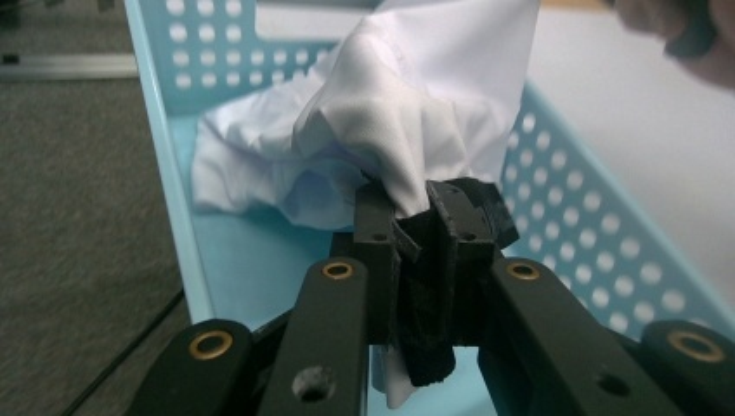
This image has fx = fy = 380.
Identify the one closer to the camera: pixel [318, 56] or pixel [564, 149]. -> pixel [564, 149]
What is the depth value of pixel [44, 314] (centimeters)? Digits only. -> 72
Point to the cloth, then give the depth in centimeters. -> [389, 113], 10 cm
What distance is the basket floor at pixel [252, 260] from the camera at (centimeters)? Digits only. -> 21
